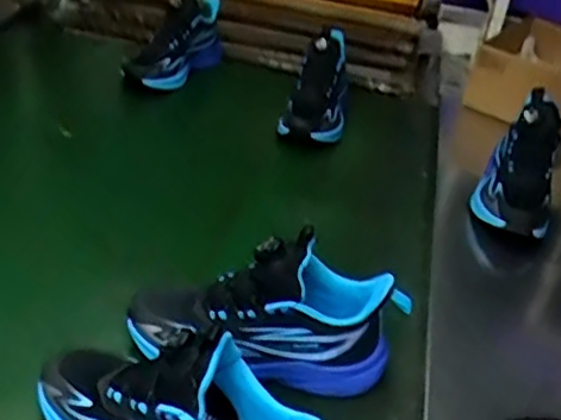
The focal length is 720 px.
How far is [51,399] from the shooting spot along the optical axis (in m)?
0.591

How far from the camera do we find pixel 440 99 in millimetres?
1534

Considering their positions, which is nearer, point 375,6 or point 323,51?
point 323,51

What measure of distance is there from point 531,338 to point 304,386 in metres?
0.836

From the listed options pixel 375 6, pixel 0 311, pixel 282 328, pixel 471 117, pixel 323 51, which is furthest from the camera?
pixel 375 6

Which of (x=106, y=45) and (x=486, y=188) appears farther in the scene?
(x=106, y=45)

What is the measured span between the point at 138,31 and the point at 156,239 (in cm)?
46.5

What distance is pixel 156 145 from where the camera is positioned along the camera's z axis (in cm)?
147.3

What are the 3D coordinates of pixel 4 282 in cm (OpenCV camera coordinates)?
(-29.7, 7.8, 78.5)

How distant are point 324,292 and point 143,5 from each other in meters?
1.201

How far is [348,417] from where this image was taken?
66.2 centimetres

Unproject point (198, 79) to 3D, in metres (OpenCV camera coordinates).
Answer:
(-0.153, -0.244, 1.351)

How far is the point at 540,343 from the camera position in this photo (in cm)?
137.3

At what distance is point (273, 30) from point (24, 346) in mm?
1194

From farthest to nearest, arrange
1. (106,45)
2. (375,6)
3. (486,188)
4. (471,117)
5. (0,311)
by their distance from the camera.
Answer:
(375,6)
(106,45)
(471,117)
(486,188)
(0,311)

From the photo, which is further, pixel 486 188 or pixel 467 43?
pixel 467 43

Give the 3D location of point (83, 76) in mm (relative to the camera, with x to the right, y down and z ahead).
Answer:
(-457, -310, 1689)

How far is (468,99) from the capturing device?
4.453 ft

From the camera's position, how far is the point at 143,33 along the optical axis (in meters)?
1.580

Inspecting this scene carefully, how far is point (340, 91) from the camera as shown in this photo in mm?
1274

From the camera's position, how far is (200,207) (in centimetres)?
149.7

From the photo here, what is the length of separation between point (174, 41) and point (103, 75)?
1.296 feet

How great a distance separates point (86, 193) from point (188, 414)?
4.065ft
